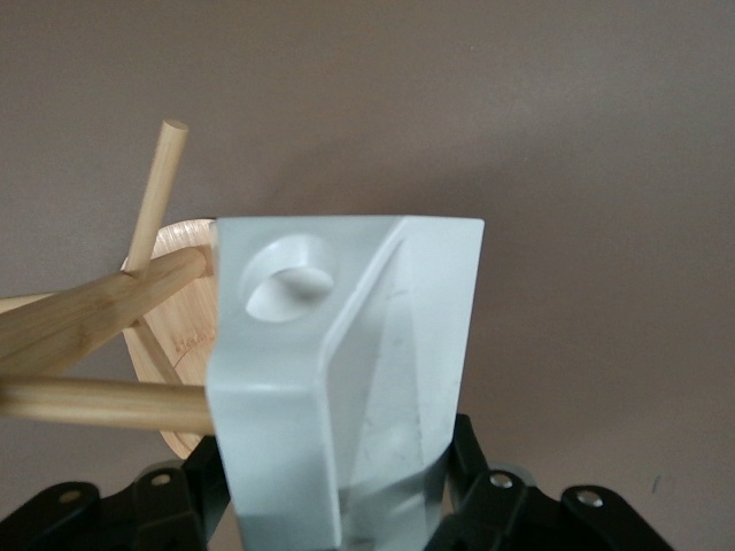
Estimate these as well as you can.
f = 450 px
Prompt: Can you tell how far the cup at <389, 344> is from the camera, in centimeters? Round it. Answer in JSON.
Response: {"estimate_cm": 12}

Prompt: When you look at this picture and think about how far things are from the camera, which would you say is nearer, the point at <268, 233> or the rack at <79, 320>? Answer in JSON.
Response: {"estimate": "point at <268, 233>"}

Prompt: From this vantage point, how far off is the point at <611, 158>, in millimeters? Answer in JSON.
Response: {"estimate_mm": 386}

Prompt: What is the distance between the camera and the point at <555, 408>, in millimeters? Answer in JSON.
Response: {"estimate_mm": 419}

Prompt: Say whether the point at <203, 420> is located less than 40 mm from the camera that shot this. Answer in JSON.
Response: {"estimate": false}

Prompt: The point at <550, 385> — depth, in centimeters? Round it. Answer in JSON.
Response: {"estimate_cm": 41}

